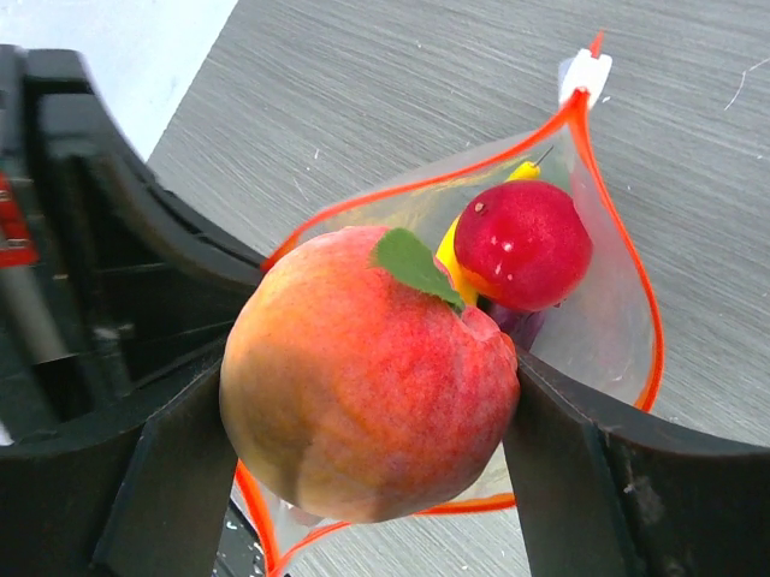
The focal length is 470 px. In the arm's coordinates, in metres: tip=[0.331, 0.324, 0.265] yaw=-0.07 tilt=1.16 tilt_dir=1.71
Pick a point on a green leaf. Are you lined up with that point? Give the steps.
Green leaf: pixel (400, 253)
Where the gripper would land if lowered straight down: (371, 350)
Offset right in the image ≈ 0.026 m
Offset up in the image ≈ 0.016 m
Image right, in the arm's axes = (cos(yaw), sin(yaw)) = (cos(-0.07), sin(-0.07)) = (0.998, -0.070)
Image up, in the arm's axes = (-sin(yaw), cos(yaw)) = (0.070, 0.998)
Move = offset right × image right + offset up × image up = 0.026 × (0.998, -0.070) + 0.016 × (0.070, 0.998) = (0.027, 0.014) m
Target = tip + move = (0.331, 0.324) + (0.027, 0.014) = (0.358, 0.338) m
Length of the move = √(0.027² + 0.014²) = 0.030 m
Lined up (within 0.02 m)? 0.030 ≥ 0.02, so no
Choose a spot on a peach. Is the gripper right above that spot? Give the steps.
Peach: pixel (369, 397)
Where the gripper would land if lowered straight down: (371, 350)
Offset right in the image ≈ 0.023 m
Offset up in the image ≈ -0.016 m
Image right, in the arm's axes = (cos(yaw), sin(yaw)) = (cos(-0.07), sin(-0.07)) = (0.998, -0.070)
Image up, in the arm's axes = (-sin(yaw), cos(yaw)) = (0.070, 0.998)
Move = offset right × image right + offset up × image up = 0.023 × (0.998, -0.070) + (-0.016) × (0.070, 0.998) = (0.022, -0.018) m
Target = tip + move = (0.331, 0.324) + (0.022, -0.018) = (0.353, 0.306) m
Length of the move = √(0.022² + (-0.018)²) = 0.028 m
Lined up (within 0.02 m)? 0.028 ≥ 0.02, so no
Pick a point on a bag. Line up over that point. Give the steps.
Bag: pixel (603, 337)
Where the gripper would land if lowered straight down: (371, 350)
Offset right in the image ≈ 0.067 m
Offset up in the image ≈ 0.033 m
Image right, in the arm's axes = (cos(yaw), sin(yaw)) = (cos(-0.07), sin(-0.07)) = (0.998, -0.070)
Image up, in the arm's axes = (-sin(yaw), cos(yaw)) = (0.070, 0.998)
Move = offset right × image right + offset up × image up = 0.067 × (0.998, -0.070) + 0.033 × (0.070, 0.998) = (0.069, 0.028) m
Target = tip + move = (0.331, 0.324) + (0.069, 0.028) = (0.400, 0.352) m
Length of the move = √(0.069² + 0.028²) = 0.074 m
Lined up to begin with (within 0.02 m)? 0.074 ≥ 0.02, so no
